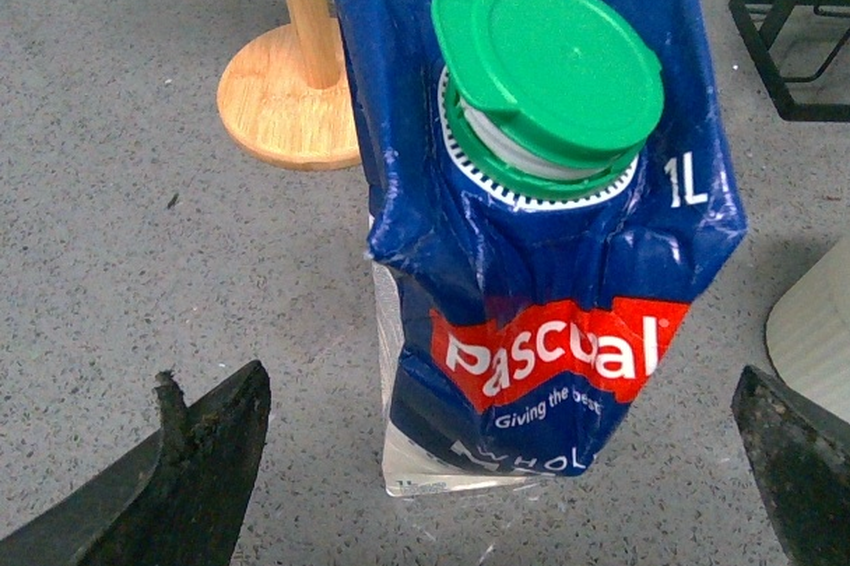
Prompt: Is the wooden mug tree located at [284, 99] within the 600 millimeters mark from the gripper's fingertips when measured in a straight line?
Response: yes

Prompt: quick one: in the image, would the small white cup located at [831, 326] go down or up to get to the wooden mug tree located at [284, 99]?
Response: up

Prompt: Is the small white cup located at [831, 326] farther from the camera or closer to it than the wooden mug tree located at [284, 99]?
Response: closer

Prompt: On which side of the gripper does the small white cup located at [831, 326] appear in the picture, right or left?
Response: right

